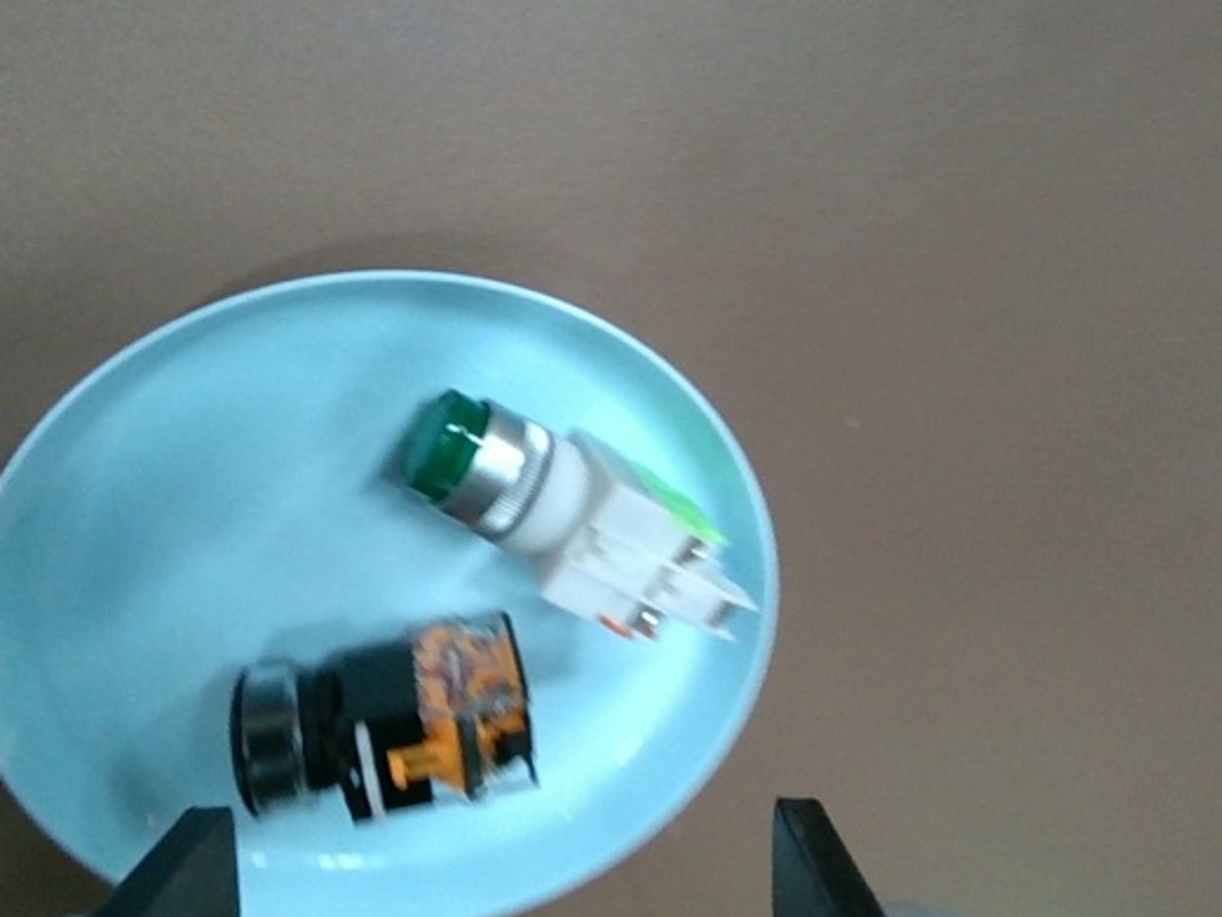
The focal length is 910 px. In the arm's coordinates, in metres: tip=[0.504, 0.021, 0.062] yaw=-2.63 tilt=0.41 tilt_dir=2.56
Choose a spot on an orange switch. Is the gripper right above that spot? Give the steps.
Orange switch: at (397, 716)
Where the gripper would land: (471, 620)
Error right in the image: about -0.020 m
Error up in the image: about -0.009 m
Image right, in the arm's axes = (cos(yaw), sin(yaw)) = (cos(-2.63), sin(-2.63)) = (-0.872, -0.490)
Image up, in the arm's axes = (-sin(yaw), cos(yaw)) = (0.490, -0.872)
Move = error right * image right + error up * image up = -0.020 * (-0.872, -0.490) + (-0.009) * (0.490, -0.872) = (0.013, 0.018) m
Goal = tip + move = (0.504, 0.021) + (0.013, 0.018) = (0.517, 0.039) m
Distance to move = sqrt(0.013^2 + 0.018^2) = 0.022 m
Lined up (within 0.02 m)? 0.022 >= 0.02, so no
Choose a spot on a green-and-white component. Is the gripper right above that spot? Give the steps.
Green-and-white component: at (561, 510)
Where the gripper would land: (471, 620)
Error right in the image: about 0.020 m
Error up in the image: about 0.037 m
Image right, in the arm's axes = (cos(yaw), sin(yaw)) = (cos(-2.63), sin(-2.63)) = (-0.872, -0.490)
Image up, in the arm's axes = (-sin(yaw), cos(yaw)) = (0.490, -0.872)
Move = error right * image right + error up * image up = 0.020 * (-0.872, -0.490) + 0.037 * (0.490, -0.872) = (0.001, -0.042) m
Goal = tip + move = (0.504, 0.021) + (0.001, -0.042) = (0.505, -0.021) m
Distance to move = sqrt(0.001^2 + (-0.042)^2) = 0.042 m
Lined up (within 0.02 m)? 0.042 >= 0.02, so no
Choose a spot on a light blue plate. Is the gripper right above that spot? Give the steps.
Light blue plate: at (165, 514)
Where the gripper would land: (471, 620)
Error right in the image: about -0.066 m
Error up in the image: about 0.034 m
Image right, in the arm's axes = (cos(yaw), sin(yaw)) = (cos(-2.63), sin(-2.63)) = (-0.872, -0.490)
Image up, in the arm's axes = (-sin(yaw), cos(yaw)) = (0.490, -0.872)
Move = error right * image right + error up * image up = -0.066 * (-0.872, -0.490) + 0.034 * (0.490, -0.872) = (0.074, 0.003) m
Goal = tip + move = (0.504, 0.021) + (0.074, 0.003) = (0.578, 0.024) m
Distance to move = sqrt(0.074^2 + 0.003^2) = 0.074 m
Lined up (within 0.02 m)? 0.074 >= 0.02, so no
